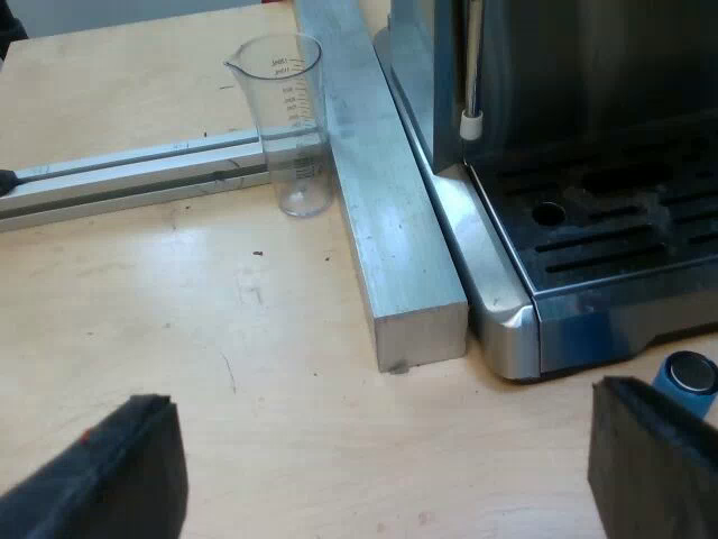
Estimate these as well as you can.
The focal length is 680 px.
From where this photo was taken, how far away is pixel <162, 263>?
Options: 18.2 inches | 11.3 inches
18.2 inches
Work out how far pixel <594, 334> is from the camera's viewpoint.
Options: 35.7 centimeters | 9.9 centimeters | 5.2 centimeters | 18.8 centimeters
35.7 centimeters
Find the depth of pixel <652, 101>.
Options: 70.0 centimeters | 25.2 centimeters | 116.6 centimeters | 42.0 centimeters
42.0 centimeters
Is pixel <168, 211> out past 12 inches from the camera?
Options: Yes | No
Yes
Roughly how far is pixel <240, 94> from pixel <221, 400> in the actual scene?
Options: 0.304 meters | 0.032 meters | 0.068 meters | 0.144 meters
0.304 meters
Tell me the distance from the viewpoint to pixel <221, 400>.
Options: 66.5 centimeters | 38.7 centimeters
38.7 centimeters
